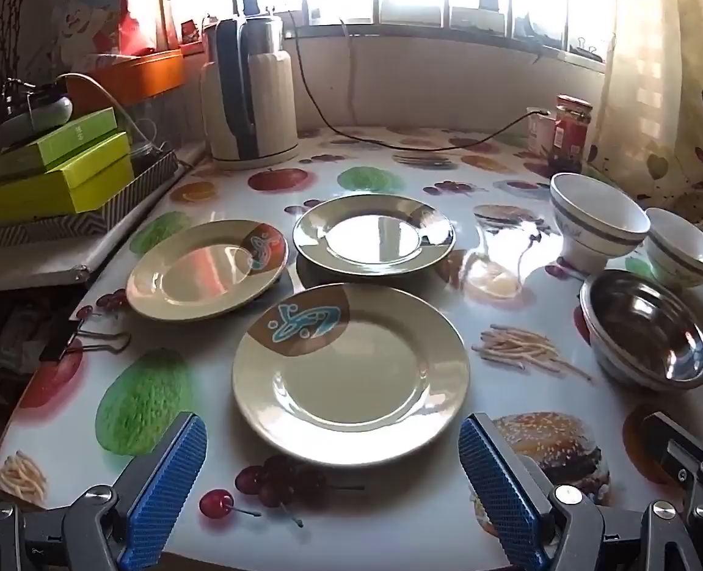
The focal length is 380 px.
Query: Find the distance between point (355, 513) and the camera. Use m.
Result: ~0.163 m
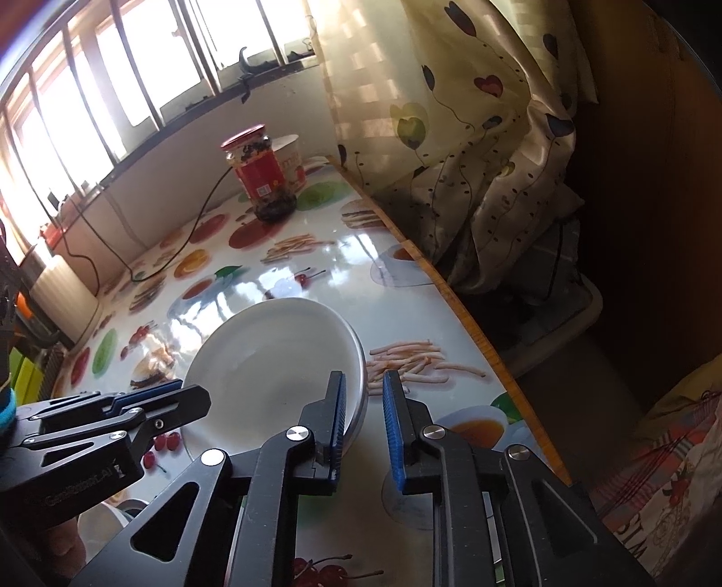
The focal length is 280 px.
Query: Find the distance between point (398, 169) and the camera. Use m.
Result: ~0.415 m
